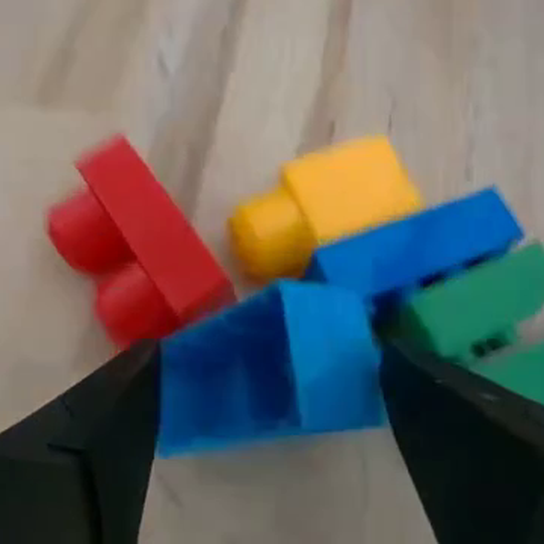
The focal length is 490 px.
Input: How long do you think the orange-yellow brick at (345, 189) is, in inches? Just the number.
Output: 2.4
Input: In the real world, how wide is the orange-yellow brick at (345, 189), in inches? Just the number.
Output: 1.1
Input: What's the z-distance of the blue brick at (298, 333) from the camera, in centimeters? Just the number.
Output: 10.7
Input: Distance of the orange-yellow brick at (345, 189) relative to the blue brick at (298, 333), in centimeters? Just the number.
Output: 6.6
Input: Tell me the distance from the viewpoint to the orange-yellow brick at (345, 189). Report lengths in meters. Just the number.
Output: 0.155
